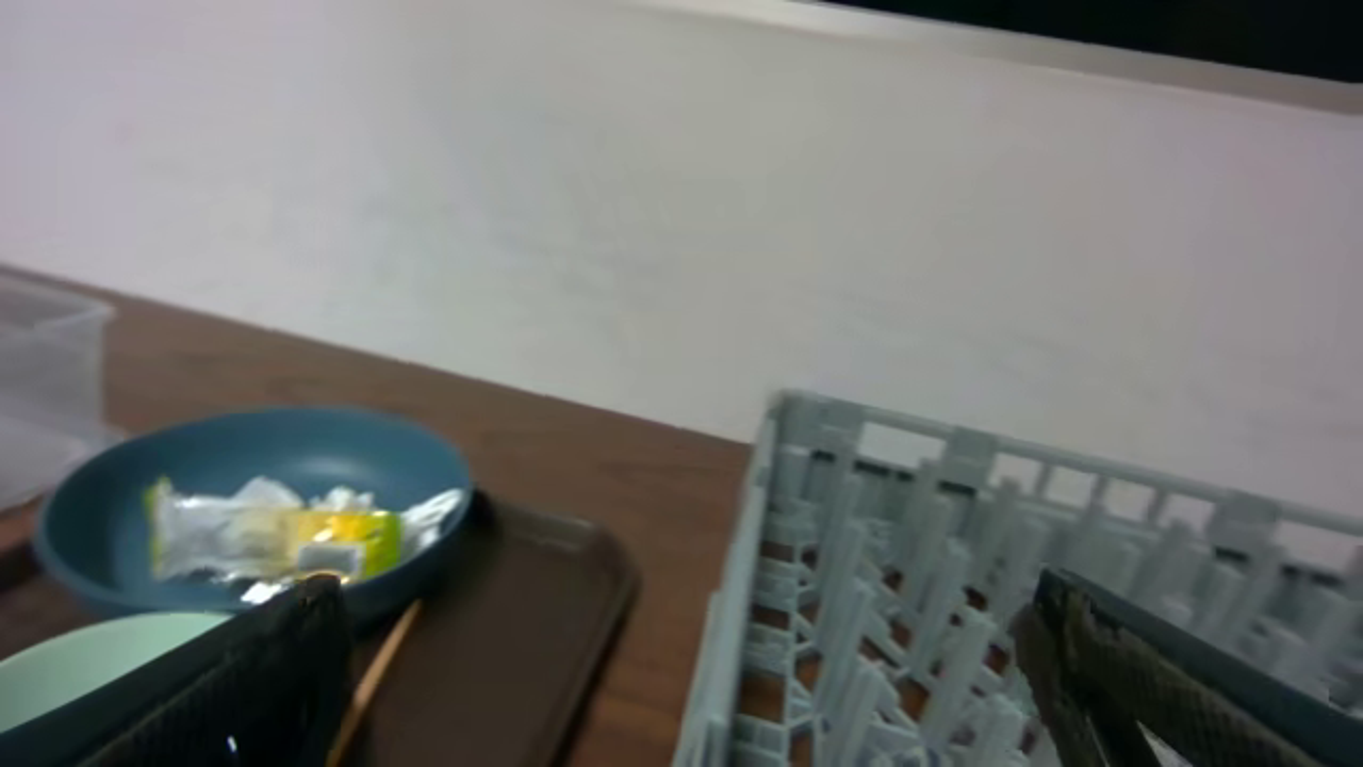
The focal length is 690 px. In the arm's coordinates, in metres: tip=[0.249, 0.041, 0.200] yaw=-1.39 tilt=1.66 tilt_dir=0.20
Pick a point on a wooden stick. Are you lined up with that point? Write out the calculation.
Wooden stick: pixel (395, 638)
Going straight down, the gripper lands: below the picture
Error right in the picture ≈ -0.120 m
Error up in the picture ≈ 0.210 m
Picture right, in the arm's axes = (cos(yaw), sin(yaw)) = (cos(-1.39), sin(-1.39)) = (0.180, -0.984)
Picture up, in the arm's axes = (-sin(yaw), cos(yaw)) = (0.984, 0.180)
Move = error right × picture right + error up × picture up = -0.120 × (0.180, -0.984) + 0.210 × (0.984, 0.180) = (0.185, 0.156) m
Goal = tip + move = (0.249, 0.041) + (0.185, 0.156) = (0.434, 0.197) m
Distance to move = √(0.185² + 0.156²) = 0.242 m
Lined up (within 0.02 m)? 0.242 ≥ 0.02, so no
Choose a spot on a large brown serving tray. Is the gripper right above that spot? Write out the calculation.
Large brown serving tray: pixel (503, 650)
Going straight down, the gripper lands: below the picture
Error right in the picture ≈ -0.065 m
Error up in the picture ≈ 0.215 m
Picture right, in the arm's axes = (cos(yaw), sin(yaw)) = (cos(-1.39), sin(-1.39)) = (0.180, -0.984)
Picture up, in the arm's axes = (-sin(yaw), cos(yaw)) = (0.984, 0.180)
Move = error right × picture right + error up × picture up = -0.065 × (0.180, -0.984) + 0.215 × (0.984, 0.180) = (0.200, 0.103) m
Goal = tip + move = (0.249, 0.041) + (0.200, 0.103) = (0.449, 0.144) m
Distance to move = √(0.200² + 0.103²) = 0.225 m
Lined up (within 0.02 m)? 0.225 ≥ 0.02, so no
